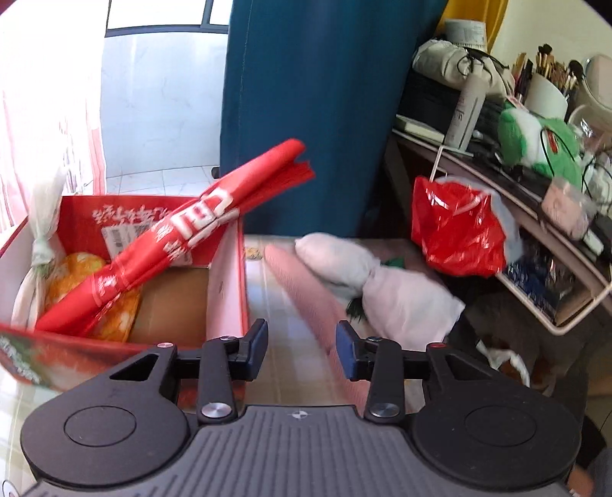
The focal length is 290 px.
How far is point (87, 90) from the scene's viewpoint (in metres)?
0.600

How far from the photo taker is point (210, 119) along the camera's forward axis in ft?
5.935

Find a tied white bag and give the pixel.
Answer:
(42, 229)

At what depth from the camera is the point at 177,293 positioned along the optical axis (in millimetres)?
375

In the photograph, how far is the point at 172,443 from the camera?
45 millimetres

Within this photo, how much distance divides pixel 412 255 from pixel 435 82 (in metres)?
0.393

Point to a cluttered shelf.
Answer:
(535, 214)

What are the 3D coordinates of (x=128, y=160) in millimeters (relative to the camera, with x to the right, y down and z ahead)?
(-1250, -711, 1690)

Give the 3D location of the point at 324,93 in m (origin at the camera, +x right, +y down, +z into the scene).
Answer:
(0.036, -0.259, 0.392)

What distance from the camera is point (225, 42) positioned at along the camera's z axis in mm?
1488

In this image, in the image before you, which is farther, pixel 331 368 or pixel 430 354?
pixel 331 368

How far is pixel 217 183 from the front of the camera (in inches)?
13.06

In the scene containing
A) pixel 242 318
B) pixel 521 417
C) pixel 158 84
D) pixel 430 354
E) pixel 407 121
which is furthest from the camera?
pixel 158 84

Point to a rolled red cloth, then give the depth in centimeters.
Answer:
[183, 237], 29.1 centimeters

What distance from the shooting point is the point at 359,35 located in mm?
323

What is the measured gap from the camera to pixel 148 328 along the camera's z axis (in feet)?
1.055

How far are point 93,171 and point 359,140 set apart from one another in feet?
2.988

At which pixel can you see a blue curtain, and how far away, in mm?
[317, 115], 417 mm

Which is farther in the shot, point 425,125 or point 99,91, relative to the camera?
point 99,91

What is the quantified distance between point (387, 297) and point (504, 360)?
0.276 m

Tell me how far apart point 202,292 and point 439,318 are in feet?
1.061
